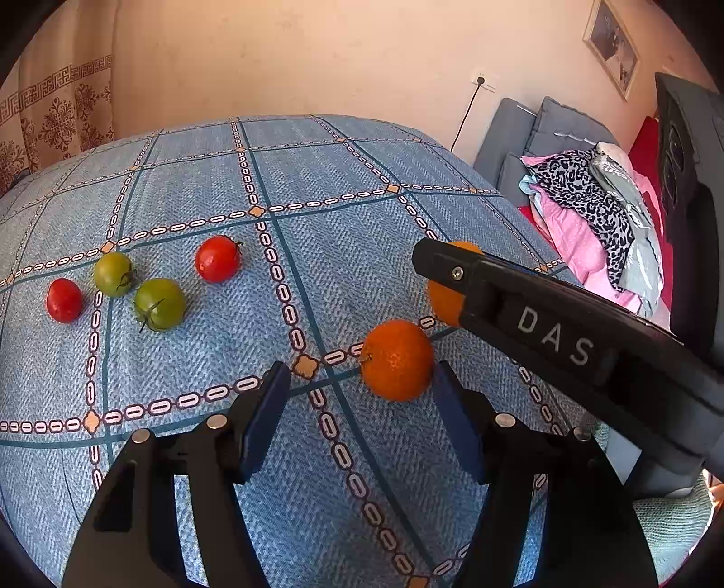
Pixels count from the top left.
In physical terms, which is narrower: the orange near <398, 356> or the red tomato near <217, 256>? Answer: The red tomato
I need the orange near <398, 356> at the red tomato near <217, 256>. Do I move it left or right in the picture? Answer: Left
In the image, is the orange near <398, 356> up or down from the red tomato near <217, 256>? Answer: Down
